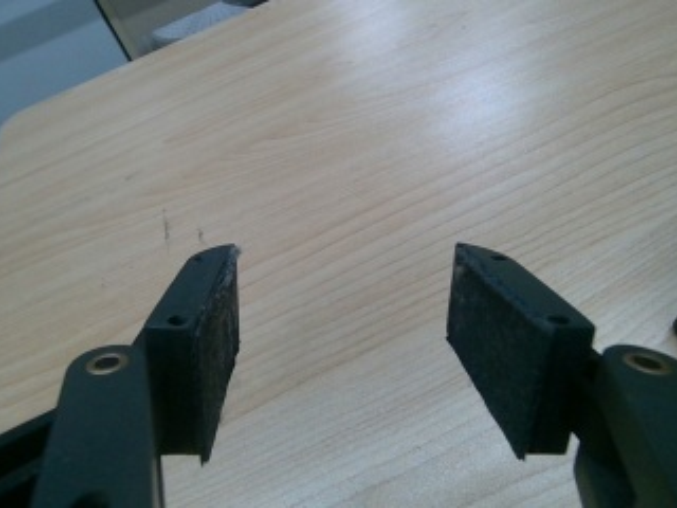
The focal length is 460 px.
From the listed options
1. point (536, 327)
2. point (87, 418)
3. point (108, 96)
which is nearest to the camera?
point (87, 418)

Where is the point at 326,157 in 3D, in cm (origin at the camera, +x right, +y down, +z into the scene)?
(-0.8, -6.0, 28.8)

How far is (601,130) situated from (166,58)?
38.5 centimetres

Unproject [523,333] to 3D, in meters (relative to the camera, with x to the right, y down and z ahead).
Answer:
(0.030, 0.013, 0.078)

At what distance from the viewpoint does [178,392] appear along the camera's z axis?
72mm

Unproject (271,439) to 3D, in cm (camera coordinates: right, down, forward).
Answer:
(-2.7, 7.4, 18.1)

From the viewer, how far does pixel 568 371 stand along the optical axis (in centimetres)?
7.5

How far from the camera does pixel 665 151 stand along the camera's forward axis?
0.771ft

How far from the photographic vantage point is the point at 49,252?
28.7 centimetres

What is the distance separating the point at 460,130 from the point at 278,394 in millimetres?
184

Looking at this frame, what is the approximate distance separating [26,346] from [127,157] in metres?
0.162

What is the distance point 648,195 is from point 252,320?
0.191 m

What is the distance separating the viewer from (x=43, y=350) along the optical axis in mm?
234

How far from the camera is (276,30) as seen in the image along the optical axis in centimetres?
42.3

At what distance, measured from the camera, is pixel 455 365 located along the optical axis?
18.7 centimetres

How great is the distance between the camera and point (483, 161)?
256mm

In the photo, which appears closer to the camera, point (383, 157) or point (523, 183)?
point (523, 183)

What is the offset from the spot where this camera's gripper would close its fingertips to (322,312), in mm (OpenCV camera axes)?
(-7, 20, 101)

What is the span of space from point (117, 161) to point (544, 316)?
343 mm

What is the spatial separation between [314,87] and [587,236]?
21.7 centimetres

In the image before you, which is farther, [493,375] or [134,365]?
[493,375]

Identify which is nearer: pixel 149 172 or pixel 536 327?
pixel 536 327

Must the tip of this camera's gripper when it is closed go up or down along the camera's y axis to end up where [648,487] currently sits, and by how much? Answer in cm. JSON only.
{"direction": "down", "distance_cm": 1.9}

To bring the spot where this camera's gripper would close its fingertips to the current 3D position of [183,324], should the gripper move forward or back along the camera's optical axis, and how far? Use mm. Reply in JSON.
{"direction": "back", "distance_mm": 42}

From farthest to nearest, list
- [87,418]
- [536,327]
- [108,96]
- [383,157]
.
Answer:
[108,96], [383,157], [536,327], [87,418]

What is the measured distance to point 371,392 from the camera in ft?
0.611

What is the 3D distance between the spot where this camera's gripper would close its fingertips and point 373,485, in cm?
9.1
